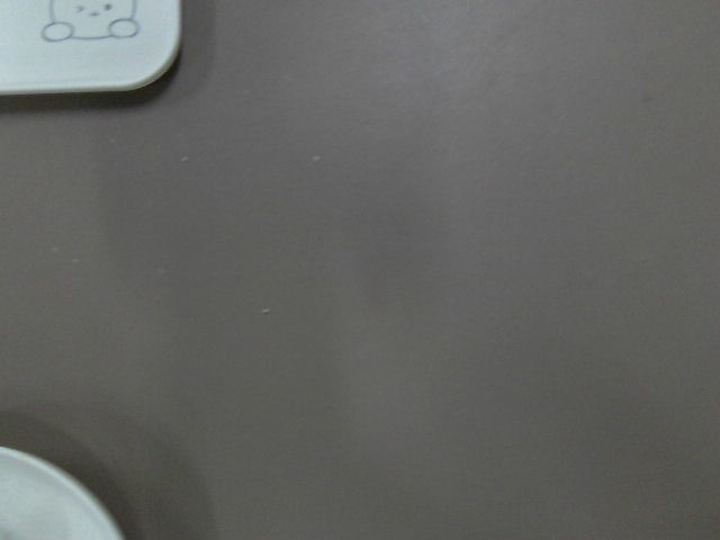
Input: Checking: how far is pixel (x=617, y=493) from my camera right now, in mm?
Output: About 294 millimeters.
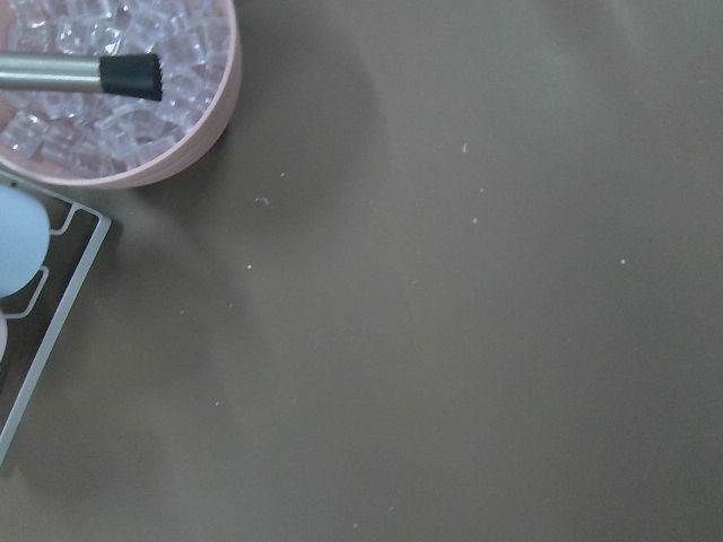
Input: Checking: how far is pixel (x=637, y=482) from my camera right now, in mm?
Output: About 378 millimeters.
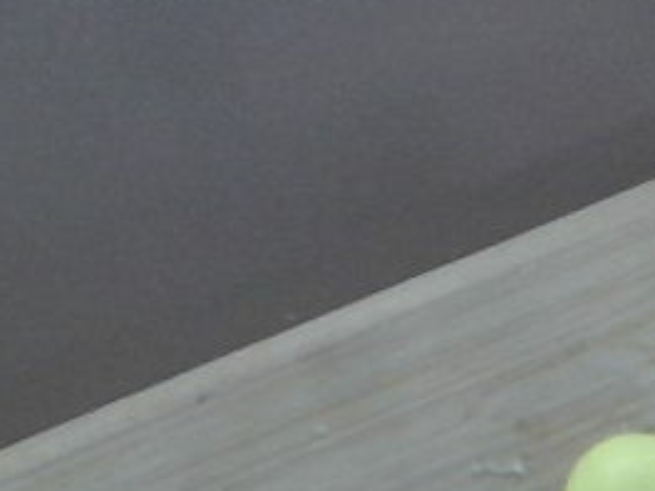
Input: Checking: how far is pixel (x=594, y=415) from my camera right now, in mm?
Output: About 179 millimeters.
